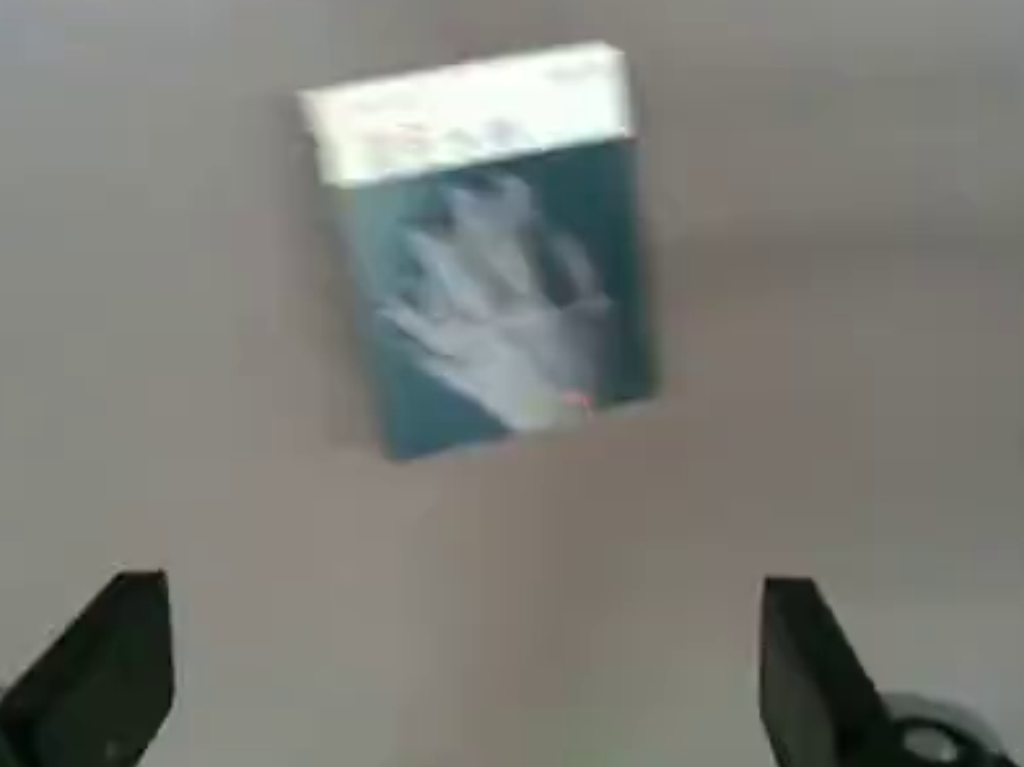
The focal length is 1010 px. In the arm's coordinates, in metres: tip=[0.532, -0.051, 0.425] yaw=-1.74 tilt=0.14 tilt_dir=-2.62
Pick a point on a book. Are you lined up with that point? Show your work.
Book: pixel (478, 174)
Where the gripper would land: (456, 189)
Error right in the image ≈ 0.012 m
Error up in the image ≈ 0.007 m
Image right, in the arm's axes = (cos(yaw), sin(yaw)) = (cos(-1.74), sin(-1.74)) = (-0.168, -0.986)
Image up, in the arm's axes = (-sin(yaw), cos(yaw)) = (0.986, -0.168)
Move = error right * image right + error up * image up = 0.012 * (-0.168, -0.986) + 0.007 * (0.986, -0.168) = (0.005, -0.013) m
New position = tip + move = (0.532, -0.051) + (0.005, -0.013) = (0.537, -0.064) m
Distance to move = sqrt(0.005^2 + (-0.013)^2) = 0.014 m
Lined up (within 0.02 m)? 0.014 < 0.02, so yes
